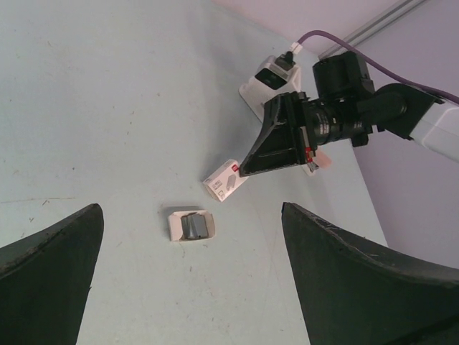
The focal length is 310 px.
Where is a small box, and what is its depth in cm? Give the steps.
Pixel: (224, 181)
Edges: (210, 193), (239, 169)
Size in pixels = √((239 - 210)² + (193 - 169)²) = 38 px
Actual size ≈ 5.2 cm
Distance from the camera = focal length × actual size / size in pixels = 310 × 5.2 / 38 = 42.4 cm
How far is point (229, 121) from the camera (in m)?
0.506
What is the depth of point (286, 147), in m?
0.425
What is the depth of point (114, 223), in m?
0.323
